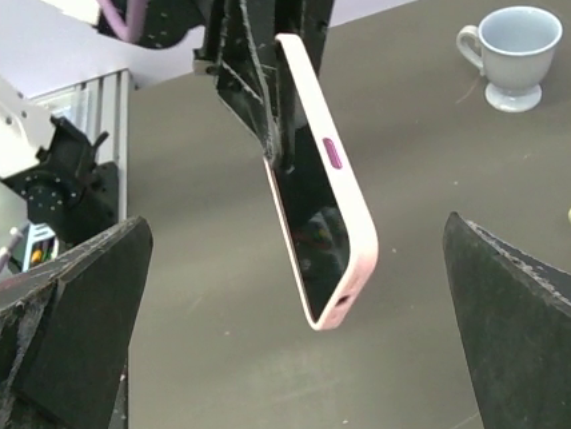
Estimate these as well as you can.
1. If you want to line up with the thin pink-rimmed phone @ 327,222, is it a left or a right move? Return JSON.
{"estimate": "right"}
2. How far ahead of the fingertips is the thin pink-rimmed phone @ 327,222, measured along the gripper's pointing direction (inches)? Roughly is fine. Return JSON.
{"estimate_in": 2}
